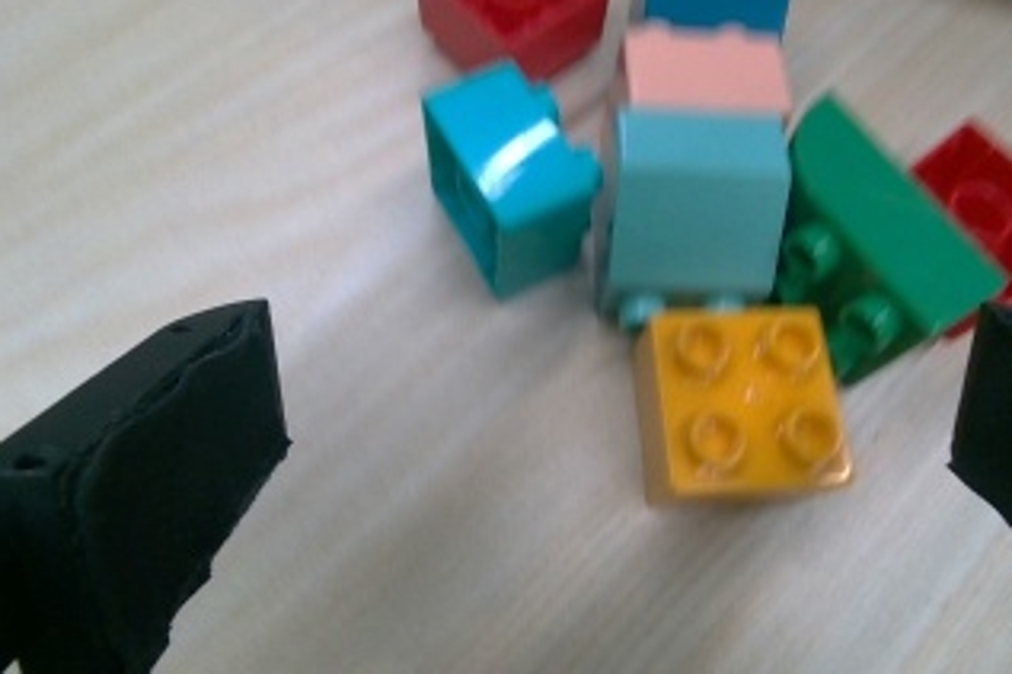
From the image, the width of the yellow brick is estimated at 3.4 cm.
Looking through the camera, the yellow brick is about 12.0 cm away.
